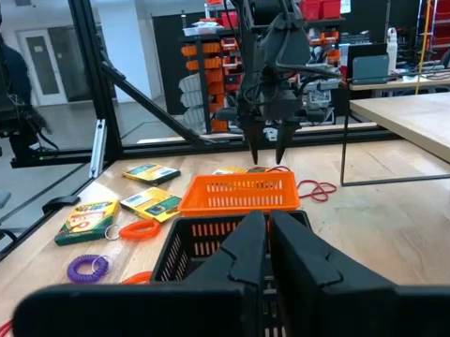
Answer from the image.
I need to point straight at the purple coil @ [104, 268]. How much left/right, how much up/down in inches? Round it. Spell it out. Left: seven inches and down: seven inches
